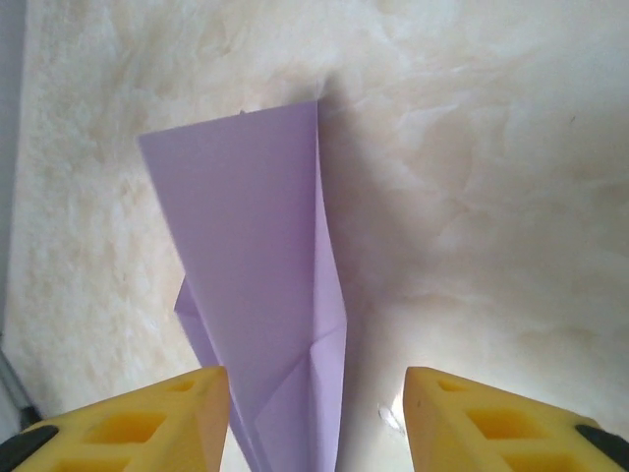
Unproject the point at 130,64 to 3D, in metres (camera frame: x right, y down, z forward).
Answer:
(-0.144, -0.137, 0.298)

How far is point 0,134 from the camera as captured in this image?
554 mm

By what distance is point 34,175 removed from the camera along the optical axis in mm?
474

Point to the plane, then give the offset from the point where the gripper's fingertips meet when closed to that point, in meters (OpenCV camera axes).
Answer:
[251,256], offset (-0.024, -0.030, 0.047)

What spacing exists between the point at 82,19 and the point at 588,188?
0.452 m

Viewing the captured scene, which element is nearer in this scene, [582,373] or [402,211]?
[582,373]

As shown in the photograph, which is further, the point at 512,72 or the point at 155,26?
the point at 155,26

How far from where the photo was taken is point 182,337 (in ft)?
0.779

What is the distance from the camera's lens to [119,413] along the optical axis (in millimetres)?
70

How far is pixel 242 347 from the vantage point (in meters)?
0.139

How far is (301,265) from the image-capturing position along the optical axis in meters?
0.157

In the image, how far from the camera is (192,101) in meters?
0.237

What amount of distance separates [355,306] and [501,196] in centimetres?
6.7

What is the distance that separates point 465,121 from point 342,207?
2.21 inches

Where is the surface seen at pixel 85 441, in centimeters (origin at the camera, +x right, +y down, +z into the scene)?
(-3.7, 3.2, 6.1)

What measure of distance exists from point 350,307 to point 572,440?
0.323 ft

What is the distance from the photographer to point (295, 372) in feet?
0.511

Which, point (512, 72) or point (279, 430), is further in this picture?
point (279, 430)
